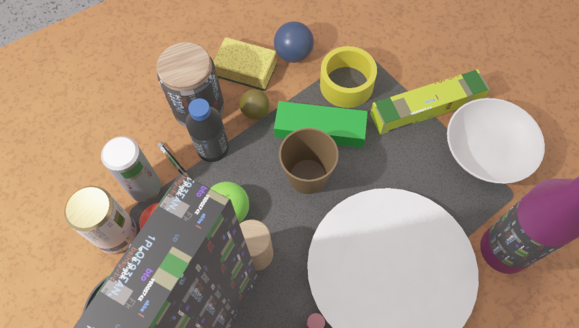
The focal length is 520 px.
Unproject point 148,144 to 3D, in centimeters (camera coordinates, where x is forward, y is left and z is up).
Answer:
(87.7, 23.9, 3.3)

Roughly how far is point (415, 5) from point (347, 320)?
0.60 metres

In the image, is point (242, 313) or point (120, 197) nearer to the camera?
point (242, 313)

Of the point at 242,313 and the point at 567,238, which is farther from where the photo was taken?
the point at 242,313

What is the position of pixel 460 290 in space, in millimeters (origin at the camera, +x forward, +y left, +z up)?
(752, -249, -183)

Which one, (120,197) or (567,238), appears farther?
(120,197)

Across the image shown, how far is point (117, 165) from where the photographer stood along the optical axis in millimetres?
711

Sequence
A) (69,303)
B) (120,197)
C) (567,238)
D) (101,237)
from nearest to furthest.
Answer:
(567,238)
(101,237)
(69,303)
(120,197)

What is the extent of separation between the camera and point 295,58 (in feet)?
2.95

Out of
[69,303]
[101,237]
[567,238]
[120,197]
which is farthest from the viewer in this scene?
[120,197]

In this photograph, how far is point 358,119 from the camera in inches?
33.51

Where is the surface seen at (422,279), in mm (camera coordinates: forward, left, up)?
(767, -198, -171)

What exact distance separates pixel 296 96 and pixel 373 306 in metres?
0.38

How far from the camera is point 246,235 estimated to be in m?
0.71

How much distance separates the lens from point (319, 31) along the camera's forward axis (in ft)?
3.18

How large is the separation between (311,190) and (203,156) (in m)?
0.19

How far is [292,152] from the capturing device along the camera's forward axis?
0.82m

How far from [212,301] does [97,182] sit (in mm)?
370

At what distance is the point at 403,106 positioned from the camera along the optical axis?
0.85 metres

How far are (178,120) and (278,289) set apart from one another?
330 mm

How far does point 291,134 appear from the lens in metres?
0.78

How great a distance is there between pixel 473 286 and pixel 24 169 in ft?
2.42

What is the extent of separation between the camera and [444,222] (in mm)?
793
